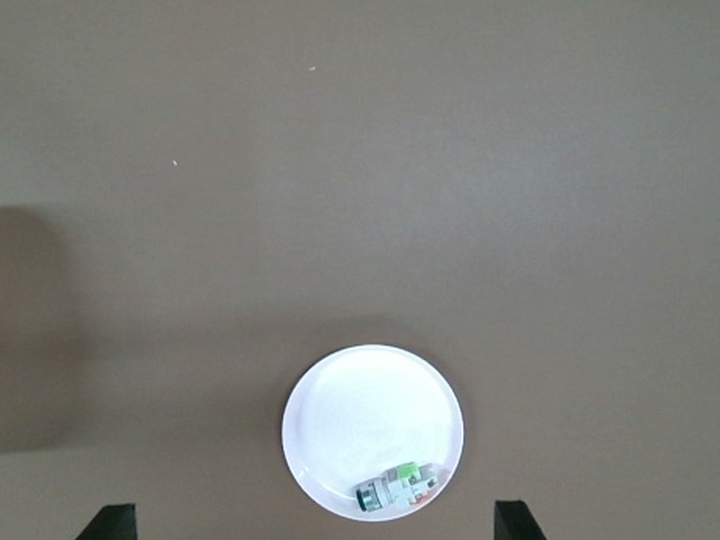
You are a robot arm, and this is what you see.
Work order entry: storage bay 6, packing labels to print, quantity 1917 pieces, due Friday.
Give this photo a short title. Small item on a round dish
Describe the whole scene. A round, pale dish sits on a plain brownish-grey surface, with a small bottle-like item that has green and white parts lying in it. Two dark gripper tips show at the bottom edge, and a soft shadow falls on the left. The rest of the surface is almost bare, apart from a couple of tiny white specks.
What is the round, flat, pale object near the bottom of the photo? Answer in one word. Plate
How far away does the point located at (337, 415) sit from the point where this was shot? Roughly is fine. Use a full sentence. From the viewpoint of this photo, the point located at (337, 415) is 62 centimetres away.
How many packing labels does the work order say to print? The work order says to print 1917 pieces.
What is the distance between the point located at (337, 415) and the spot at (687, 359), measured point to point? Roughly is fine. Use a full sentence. Measured point to point, the point located at (337, 415) and the spot at (687, 359) are 37 centimetres apart.
